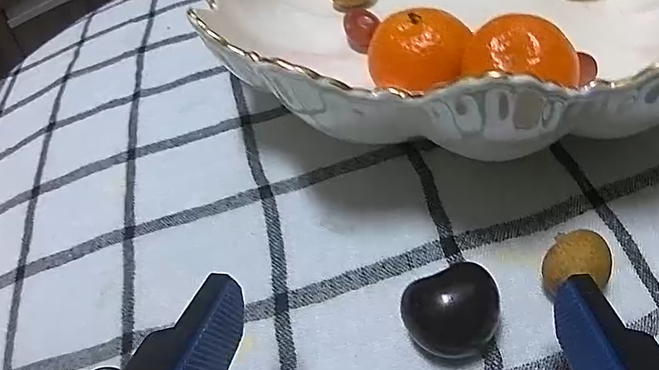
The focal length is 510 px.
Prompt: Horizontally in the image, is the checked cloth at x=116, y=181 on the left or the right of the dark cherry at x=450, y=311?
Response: Left.

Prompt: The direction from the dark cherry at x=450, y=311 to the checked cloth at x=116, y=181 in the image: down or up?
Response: Up.

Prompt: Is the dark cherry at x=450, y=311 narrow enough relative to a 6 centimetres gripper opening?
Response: Yes.

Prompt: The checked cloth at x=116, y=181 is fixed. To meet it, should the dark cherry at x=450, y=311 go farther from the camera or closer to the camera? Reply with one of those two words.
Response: Farther.

